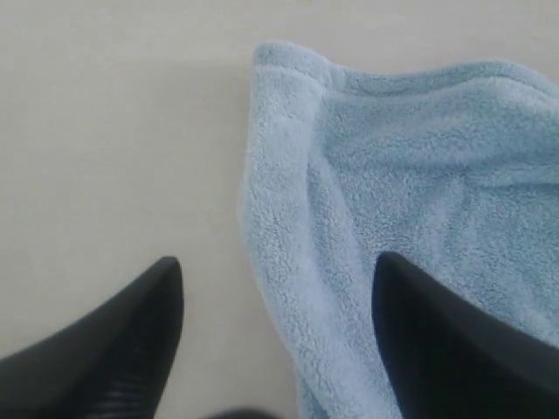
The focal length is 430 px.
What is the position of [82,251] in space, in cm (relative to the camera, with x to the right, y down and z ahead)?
(-15.3, 4.9, 34.0)

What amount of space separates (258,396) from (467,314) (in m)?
0.233

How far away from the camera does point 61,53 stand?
0.407m

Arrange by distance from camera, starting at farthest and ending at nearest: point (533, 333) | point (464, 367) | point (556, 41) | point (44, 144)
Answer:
1. point (44, 144)
2. point (556, 41)
3. point (533, 333)
4. point (464, 367)

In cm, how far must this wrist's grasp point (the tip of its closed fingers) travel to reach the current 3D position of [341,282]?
17.1

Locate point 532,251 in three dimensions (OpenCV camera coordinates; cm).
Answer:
(16.3, 4.0, 27.8)

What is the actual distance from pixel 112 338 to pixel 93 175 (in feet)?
1.034

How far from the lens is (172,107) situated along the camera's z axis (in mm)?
365

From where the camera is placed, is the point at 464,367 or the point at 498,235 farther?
the point at 498,235

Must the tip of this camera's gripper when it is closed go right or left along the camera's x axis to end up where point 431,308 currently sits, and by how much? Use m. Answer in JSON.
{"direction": "right", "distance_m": 0.029}

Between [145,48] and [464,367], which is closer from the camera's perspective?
[464,367]

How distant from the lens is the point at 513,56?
320 millimetres

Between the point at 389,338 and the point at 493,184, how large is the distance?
22.4 centimetres

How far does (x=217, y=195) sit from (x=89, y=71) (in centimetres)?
17.8

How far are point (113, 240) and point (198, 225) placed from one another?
70 mm

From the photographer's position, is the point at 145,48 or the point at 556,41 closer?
the point at 556,41

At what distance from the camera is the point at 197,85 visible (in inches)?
14.47

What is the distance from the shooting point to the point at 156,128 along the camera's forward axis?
0.362 metres

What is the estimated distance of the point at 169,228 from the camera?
33.3 centimetres

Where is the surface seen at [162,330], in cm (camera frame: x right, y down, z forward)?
(-2.7, 3.2, 10.0)

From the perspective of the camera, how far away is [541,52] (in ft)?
1.040

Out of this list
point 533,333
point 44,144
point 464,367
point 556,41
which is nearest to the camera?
point 464,367

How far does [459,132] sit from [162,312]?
0.826ft

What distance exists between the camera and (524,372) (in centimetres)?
6.1

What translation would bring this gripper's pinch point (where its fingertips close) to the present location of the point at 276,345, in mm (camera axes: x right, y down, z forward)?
(-3, 73, 172)

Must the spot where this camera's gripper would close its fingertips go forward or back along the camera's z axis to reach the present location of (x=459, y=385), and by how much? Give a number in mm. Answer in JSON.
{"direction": "back", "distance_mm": 48}

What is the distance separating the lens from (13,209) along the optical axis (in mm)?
365
